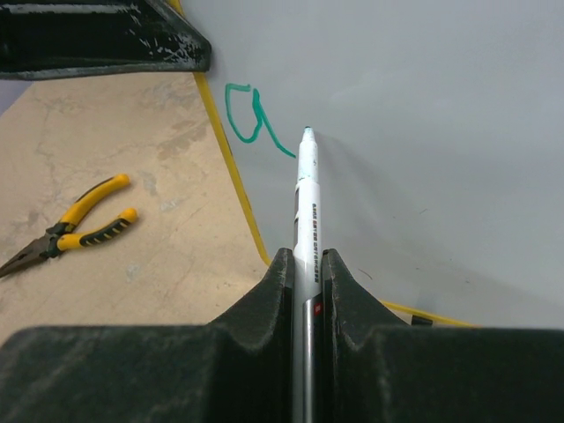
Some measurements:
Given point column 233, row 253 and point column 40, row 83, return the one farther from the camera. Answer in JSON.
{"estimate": "point column 40, row 83"}
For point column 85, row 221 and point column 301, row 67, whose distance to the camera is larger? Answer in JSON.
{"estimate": "point column 85, row 221"}
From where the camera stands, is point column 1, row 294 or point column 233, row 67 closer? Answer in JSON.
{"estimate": "point column 233, row 67"}
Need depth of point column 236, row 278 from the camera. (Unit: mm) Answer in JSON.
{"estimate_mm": 325}
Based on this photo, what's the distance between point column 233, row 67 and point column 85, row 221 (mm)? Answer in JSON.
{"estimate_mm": 302}
